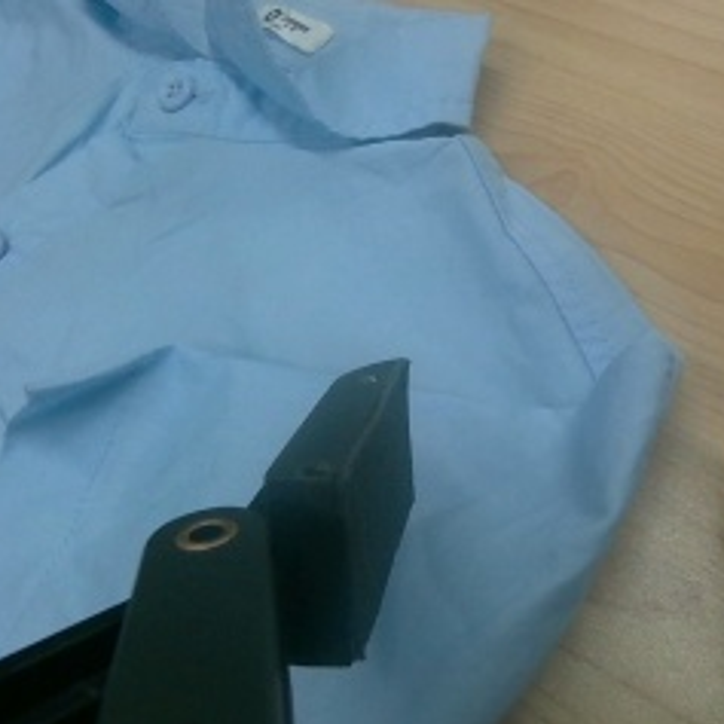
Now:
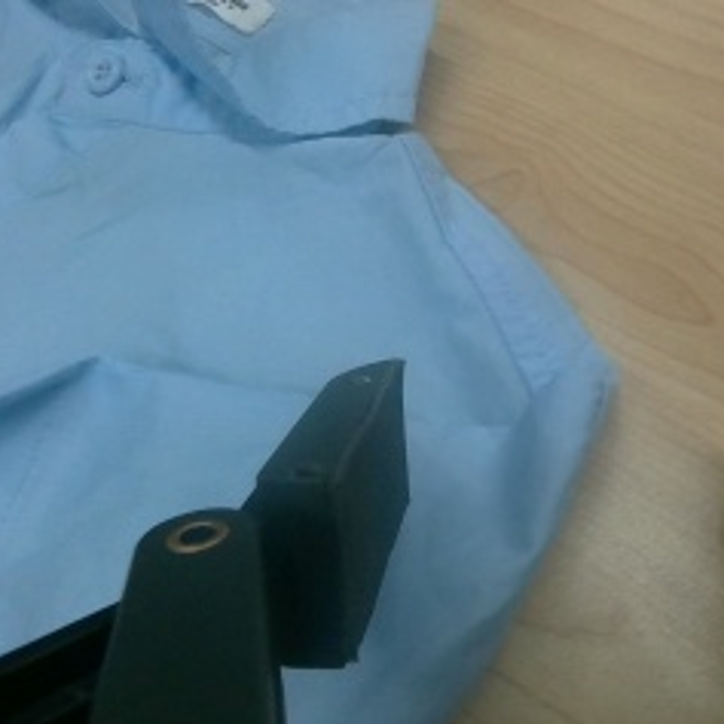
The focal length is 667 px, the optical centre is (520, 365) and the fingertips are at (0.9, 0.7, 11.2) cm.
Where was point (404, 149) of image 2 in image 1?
[464, 149]
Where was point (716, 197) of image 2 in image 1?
out of view
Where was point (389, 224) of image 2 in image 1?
[450, 220]
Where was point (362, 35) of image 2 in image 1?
[419, 49]
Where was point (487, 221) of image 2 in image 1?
[546, 216]
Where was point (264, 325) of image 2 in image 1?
[329, 316]
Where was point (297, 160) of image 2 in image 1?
[360, 163]
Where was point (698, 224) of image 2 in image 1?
out of view
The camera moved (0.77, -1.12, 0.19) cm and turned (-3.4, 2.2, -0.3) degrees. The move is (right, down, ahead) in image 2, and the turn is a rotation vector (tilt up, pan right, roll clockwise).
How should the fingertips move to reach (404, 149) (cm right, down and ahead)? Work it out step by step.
Match in image 1: (464, 149)
Lens distortion: small
With the camera's turn undone = (464, 149) rotated by (3.4, -2.2, 0.3) degrees = (438, 103)
Disparity in y = 103 − 149 = -46 px
Pixels from centre = 103 − 365 = -262 px
Depth = (focal length × move down − pixels from centre × move ahead) / disparity = (667 × (-1.12) − (-262) × 0.19) / (-46) = (-747.04 − (-49.78)) / (-46) = -697.26 / (-46) = 15.2 cm
Right of the camera = (x − centre x) × depth / focal length = (404 − 520) × 15.2 / 667 = -2.6 cm
Down from the camera = (y − centre y) × depth / focal length = (149 − 365) × 15.2 / 667 = -4.9 cm
Offset = (right, down, depth) − fingertips = (-2.6, -4.9, 15.2) − (0.9, 0.7, 11.2) = (-3.5, -5.6, 4.0) cm
Between the fingers? no
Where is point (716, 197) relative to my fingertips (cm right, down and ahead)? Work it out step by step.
Match in image 1: out of view, so can't triangulate
Depth by eye ≈ 15.3 cm
Right of the camera = (x − centre x) × depth / focal length = (716 − 520) × 15.3 / 667 = 4.5 cm
Down from the camera = (y − centre y) × depth / focal length = (197 − 365) × 15.3 / 667 = -3.9 cm
Offset = (right, down, depth) − fingertips = (4.5, -3.9, 15.3) − (0.9, 0.7, 11.2) = (3.6, -4.6, 4.1) cm
Between the fingers? no
